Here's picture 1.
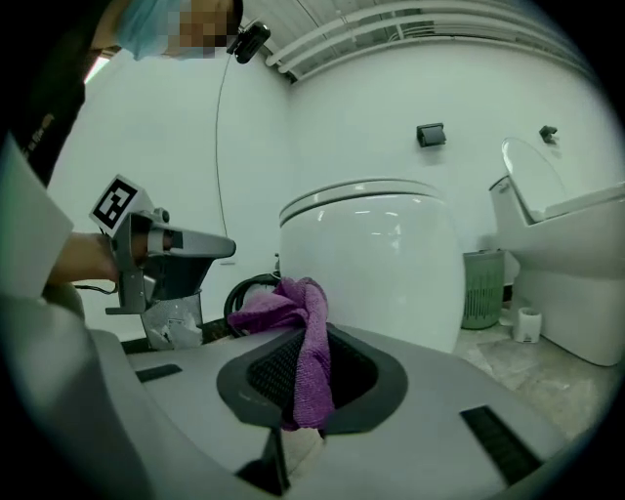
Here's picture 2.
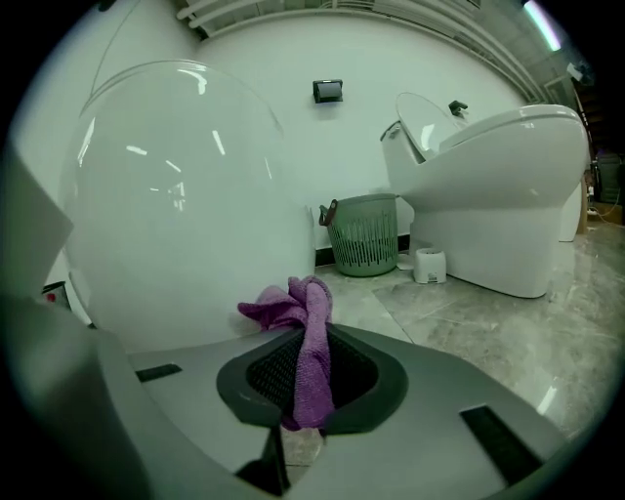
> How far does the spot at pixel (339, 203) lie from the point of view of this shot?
51.8 centimeters.
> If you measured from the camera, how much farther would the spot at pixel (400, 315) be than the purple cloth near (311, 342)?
21.9 centimeters.
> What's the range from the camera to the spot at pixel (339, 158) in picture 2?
77.5 centimeters.
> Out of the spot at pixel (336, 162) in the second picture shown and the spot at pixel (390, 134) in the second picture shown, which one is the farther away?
The spot at pixel (336, 162) in the second picture shown.
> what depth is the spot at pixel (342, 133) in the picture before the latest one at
101.7 centimeters.
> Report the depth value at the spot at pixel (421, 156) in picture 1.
73.9 centimeters.
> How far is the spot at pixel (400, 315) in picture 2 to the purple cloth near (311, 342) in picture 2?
31.7 centimeters.
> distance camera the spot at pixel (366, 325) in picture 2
30.4 centimeters.
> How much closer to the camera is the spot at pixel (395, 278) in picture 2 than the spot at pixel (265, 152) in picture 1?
48.2 centimeters.
